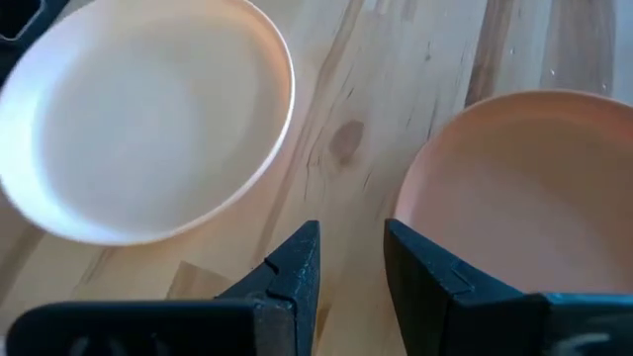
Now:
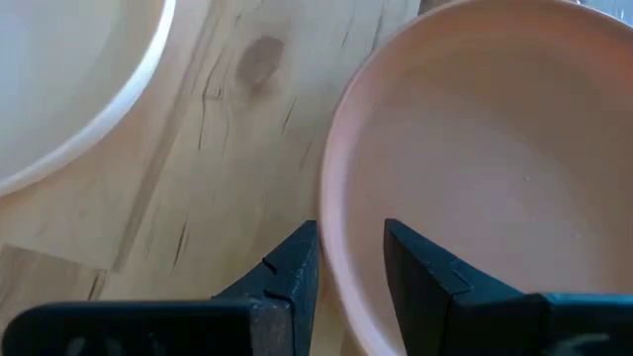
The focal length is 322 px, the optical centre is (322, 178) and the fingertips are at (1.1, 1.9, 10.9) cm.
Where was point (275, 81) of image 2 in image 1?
[358, 154]
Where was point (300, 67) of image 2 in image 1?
[375, 143]
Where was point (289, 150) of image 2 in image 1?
[368, 204]
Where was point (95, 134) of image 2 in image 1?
[245, 190]
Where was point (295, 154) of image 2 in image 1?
[372, 207]
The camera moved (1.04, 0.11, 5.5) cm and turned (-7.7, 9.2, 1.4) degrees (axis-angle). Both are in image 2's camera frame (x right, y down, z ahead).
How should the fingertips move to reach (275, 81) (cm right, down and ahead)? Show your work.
Match in image 1: (358, 154)
Lens distortion: small
Corrected for the turn = (358, 154) rotated by (7.7, -9.2, -1.4) degrees = (305, 110)
Disparity in x = 305 − 275 = 30 px
Pixels from centre = 305 − 322 = -17 px
Depth = (focal length × move right − pixels from centre × move ahead) / disparity = (322 × 1.04 − (-17) × 5.5) / 30 = (334.88 − (-93.5)) / 30 = 428.38 / 30 = 14.3 cm
Right of the camera = (x − centre x) × depth / focal length = (275 − 322) × 14.3 / 322 = -2.1 cm
Down from the camera = (y − centre y) × depth / focal length = (81 − 178) × 14.3 / 322 = -4.3 cm
Offset = (right, down, depth) − fingertips = (-2.1, -4.3, 14.3) − (1.1, 1.9, 10.9) = (-3.2, -6.2, 3.4) cm
Would the fingertips close on that exact spot? no
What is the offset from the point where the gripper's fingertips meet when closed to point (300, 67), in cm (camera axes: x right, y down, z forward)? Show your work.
Match in image 1: (375, 143)
Lens distortion: small
Corrected for the turn = (375, 143) rotated by (7.7, -9.2, -1.4) degrees = (322, 98)
Disparity in y = 98 − 67 = 31 px
Pixels from centre = 98 − 178 = -80 px
Depth = (focal length × move down − pixels from centre × move ahead) / disparity = (322 × 0.11 − (-80) × 5.5) / 31 = (35.42 − (-440)) / 31 = 475.42 / 31 = 15.3 cm
Right of the camera = (x − centre x) × depth / focal length = (300 − 322) × 15.3 / 322 = -1.0 cm
Down from the camera = (y − centre y) × depth / focal length = (67 − 178) × 15.3 / 322 = -5.3 cm
Offset = (right, down, depth) − fingertips = (-1.0, -5.3, 15.3) − (1.1, 1.9, 10.9) = (-2.1, -7.2, 4.4) cm
Would the fingertips close on that exact spot? no
